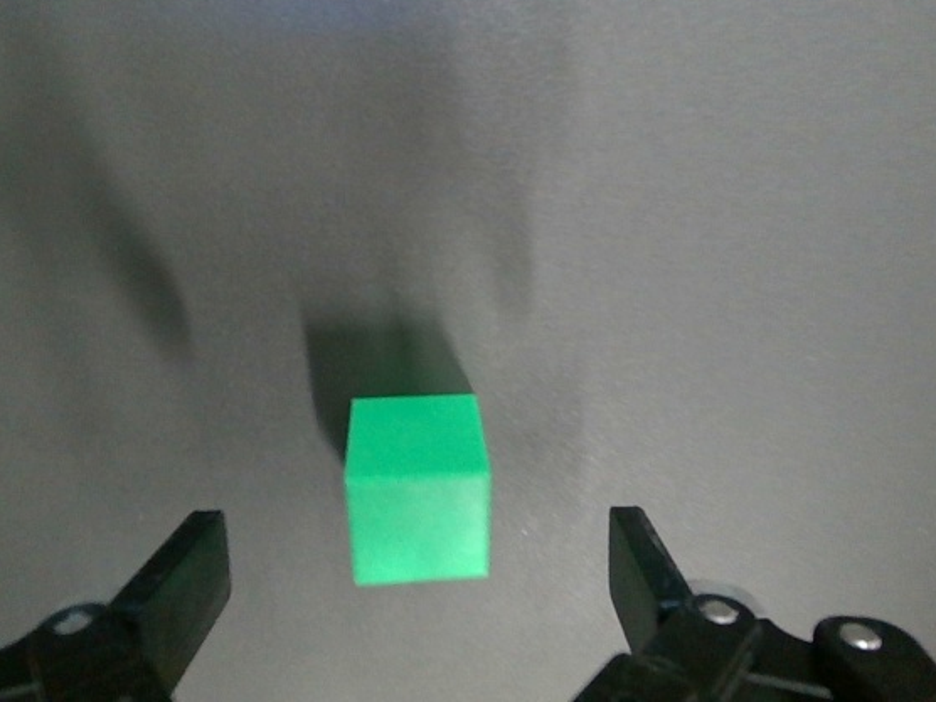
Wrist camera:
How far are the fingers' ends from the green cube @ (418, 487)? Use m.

The gap between the jaw tips and the green cube @ (418, 487) is about 0.023 m.

